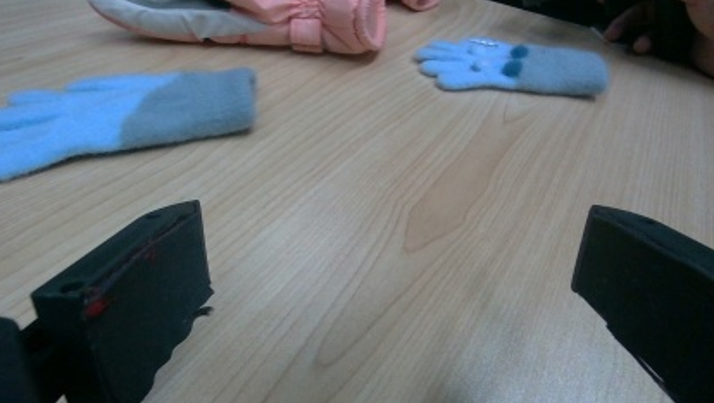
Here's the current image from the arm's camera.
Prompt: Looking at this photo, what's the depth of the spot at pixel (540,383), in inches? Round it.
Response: 5

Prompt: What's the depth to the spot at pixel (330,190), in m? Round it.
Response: 0.18

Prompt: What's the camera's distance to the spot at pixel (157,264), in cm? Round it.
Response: 7

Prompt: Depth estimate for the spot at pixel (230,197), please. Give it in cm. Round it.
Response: 17

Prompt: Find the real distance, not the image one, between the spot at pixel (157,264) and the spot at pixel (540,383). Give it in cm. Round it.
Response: 12

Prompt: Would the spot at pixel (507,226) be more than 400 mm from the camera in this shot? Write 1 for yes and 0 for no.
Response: 0

